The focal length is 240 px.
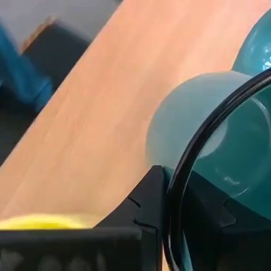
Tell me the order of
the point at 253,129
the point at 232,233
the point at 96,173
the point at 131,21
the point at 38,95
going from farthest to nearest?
the point at 38,95
the point at 131,21
the point at 96,173
the point at 253,129
the point at 232,233

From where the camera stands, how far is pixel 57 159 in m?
0.209

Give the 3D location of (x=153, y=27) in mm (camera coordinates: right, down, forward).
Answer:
(19, -111, 249)

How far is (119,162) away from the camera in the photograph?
0.689 ft

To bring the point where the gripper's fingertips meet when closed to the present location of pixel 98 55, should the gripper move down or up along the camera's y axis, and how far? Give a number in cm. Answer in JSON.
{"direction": "up", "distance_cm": 9.5}

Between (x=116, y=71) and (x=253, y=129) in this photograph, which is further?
(x=116, y=71)

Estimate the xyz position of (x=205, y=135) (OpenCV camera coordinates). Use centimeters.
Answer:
(2.4, 0.0, 8.1)

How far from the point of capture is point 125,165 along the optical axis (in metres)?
0.209

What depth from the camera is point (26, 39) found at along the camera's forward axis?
53.17 inches

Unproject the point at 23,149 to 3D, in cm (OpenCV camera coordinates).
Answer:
(-9.3, 1.2, 20.9)

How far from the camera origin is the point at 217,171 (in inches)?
5.47

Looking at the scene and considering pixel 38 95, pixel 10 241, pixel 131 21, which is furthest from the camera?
pixel 38 95

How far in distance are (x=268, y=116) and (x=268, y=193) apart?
44 mm

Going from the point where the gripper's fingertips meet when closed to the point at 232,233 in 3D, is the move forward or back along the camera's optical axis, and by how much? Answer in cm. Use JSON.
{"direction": "back", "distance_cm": 5.4}

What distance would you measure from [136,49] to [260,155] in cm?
16.0

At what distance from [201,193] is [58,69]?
4.400 feet

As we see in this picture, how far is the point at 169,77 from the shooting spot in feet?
0.775

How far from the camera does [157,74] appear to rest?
0.236 m

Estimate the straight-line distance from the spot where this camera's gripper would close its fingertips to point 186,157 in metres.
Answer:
0.027

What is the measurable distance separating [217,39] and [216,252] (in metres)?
0.238

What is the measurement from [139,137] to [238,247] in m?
0.169

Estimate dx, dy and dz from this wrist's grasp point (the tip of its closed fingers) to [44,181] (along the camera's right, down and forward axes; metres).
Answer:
(-0.092, 0.019, 0.096)

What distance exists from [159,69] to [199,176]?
16.7cm

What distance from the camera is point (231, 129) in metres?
0.136

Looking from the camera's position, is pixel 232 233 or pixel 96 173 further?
pixel 96 173

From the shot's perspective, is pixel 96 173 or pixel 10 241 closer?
pixel 10 241

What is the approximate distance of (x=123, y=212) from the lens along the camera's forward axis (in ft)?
0.211
